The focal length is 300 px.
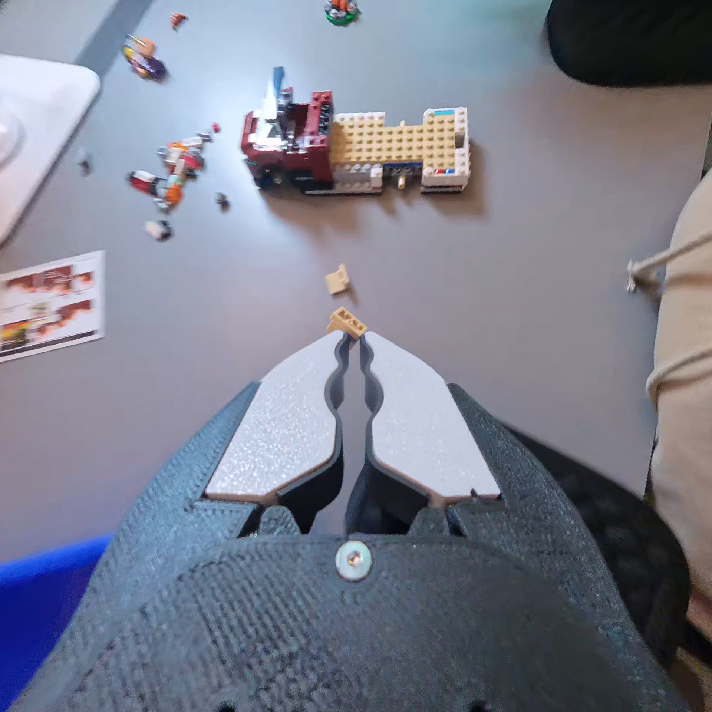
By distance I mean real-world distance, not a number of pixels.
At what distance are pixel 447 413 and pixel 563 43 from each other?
367 millimetres

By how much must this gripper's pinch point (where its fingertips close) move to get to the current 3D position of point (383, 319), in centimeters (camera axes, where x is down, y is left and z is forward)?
(-1.9, -2.2, 8.4)

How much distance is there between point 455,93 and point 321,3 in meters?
0.19

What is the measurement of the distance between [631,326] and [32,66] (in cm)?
62.7

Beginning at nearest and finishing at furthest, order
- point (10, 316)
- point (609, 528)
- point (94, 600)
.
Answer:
point (94, 600)
point (609, 528)
point (10, 316)

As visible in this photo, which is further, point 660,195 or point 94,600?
point 660,195

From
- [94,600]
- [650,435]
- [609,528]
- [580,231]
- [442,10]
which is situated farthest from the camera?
[442,10]

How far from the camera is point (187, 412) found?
22.3 cm

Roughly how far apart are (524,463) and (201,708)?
0.07 metres

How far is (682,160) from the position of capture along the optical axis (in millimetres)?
235

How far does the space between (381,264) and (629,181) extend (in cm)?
20.6

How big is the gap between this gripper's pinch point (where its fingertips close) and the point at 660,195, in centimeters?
27.6

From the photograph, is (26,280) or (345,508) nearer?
(345,508)

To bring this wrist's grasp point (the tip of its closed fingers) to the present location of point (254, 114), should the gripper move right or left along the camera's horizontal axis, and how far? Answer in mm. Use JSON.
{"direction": "left", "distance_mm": 79}

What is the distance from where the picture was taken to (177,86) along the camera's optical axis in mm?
303

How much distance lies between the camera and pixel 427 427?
3.15 inches

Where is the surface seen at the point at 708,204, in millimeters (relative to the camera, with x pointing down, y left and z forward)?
(-98, -229, 194)

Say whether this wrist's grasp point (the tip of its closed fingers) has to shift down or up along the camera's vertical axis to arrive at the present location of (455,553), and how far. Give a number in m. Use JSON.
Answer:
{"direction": "down", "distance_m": 0.042}

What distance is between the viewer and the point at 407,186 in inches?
9.95

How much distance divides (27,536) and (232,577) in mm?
282

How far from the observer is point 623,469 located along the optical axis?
0.624ft

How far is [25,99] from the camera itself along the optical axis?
311 mm

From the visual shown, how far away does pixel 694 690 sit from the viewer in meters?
0.23

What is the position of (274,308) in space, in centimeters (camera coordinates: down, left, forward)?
(-3.8, 6.4, 23.7)

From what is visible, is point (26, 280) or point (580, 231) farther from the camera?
point (26, 280)

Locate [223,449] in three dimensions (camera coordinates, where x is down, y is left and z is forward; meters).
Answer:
(0.023, 0.032, 0.073)

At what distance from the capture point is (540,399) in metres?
0.20
